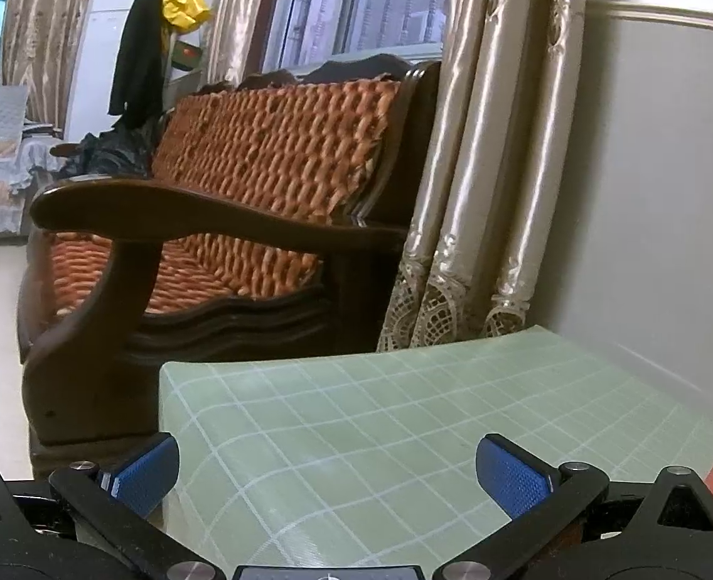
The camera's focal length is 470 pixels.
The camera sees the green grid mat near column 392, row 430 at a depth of 297 millimeters.
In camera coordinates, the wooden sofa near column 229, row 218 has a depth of 568 millimeters.
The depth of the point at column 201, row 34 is 1966 millimeters.
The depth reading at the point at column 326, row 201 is 818 millimeters.
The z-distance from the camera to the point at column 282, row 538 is 190 millimeters.
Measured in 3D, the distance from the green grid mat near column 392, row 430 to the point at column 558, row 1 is 646 millimeters.
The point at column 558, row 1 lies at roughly 553 millimeters from the camera.
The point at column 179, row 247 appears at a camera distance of 1270 millimeters.
